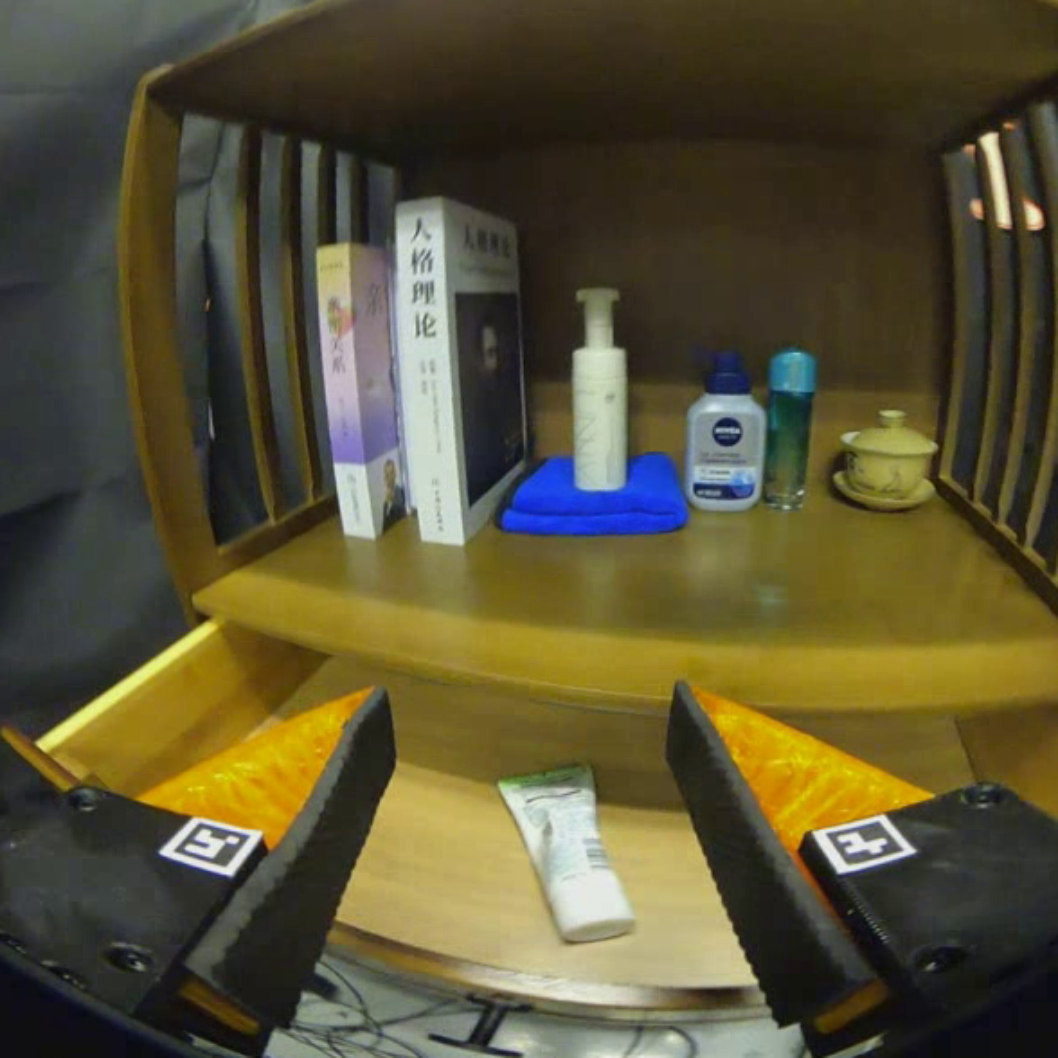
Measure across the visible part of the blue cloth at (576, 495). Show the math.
True size ≈ 12.2 cm
Edges: (513, 497), (682, 493)
Size in the image = √((682 − 513)² + (497 − 493)²) = 169 px
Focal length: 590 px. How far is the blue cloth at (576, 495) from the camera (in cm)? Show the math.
Depth = focal length × true size ÷ size in the image = 590 × 12.2 ÷ 169 = 42.6 cm
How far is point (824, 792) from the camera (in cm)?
8.6
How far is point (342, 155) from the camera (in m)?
0.419
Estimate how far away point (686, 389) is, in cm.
52.4
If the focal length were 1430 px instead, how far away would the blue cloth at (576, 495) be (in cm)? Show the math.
Depth = focal length × true size ÷ size in the image = 1430 × 12.2 ÷ 169 = 103.2 cm
